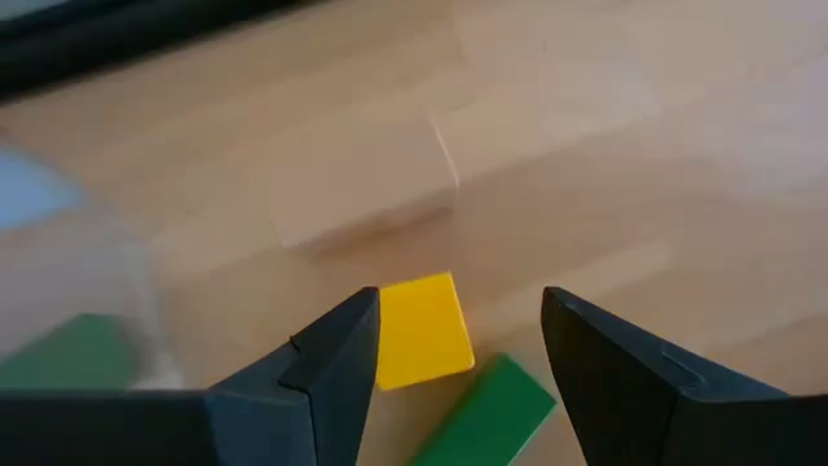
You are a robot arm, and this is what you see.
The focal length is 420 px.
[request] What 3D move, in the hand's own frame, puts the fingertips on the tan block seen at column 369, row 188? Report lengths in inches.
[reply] left 1.0 in, up 1.0 in, forward 1.3 in
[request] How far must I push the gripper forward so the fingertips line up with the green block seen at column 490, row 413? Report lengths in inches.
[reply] about 0.6 in
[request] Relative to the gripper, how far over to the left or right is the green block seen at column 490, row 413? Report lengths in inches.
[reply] right 0.6 in
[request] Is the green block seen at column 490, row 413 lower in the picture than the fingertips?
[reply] yes
